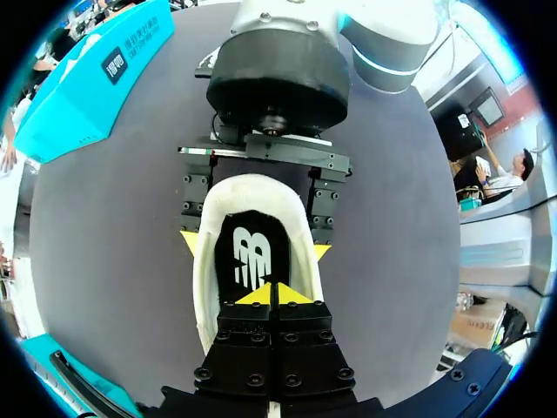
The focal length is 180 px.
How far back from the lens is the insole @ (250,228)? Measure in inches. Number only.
5.6
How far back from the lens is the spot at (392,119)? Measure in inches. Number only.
9.7
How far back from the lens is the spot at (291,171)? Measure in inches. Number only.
7.9
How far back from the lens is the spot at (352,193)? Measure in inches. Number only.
8.1
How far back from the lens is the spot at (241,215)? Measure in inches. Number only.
5.5
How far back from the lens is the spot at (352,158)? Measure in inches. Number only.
8.5
